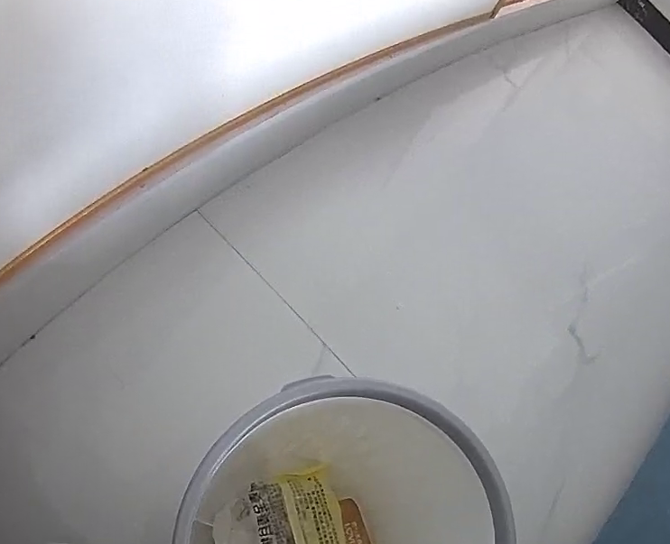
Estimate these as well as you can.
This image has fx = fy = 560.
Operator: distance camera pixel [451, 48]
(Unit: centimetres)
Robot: 73.1 cm.
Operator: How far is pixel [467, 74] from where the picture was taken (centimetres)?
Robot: 80.4 cm.
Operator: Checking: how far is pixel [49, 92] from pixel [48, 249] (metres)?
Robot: 0.152 m.
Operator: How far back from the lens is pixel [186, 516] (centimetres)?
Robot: 24.3 cm.
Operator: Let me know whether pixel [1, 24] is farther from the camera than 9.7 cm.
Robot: Yes.
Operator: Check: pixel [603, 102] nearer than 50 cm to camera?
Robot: No.
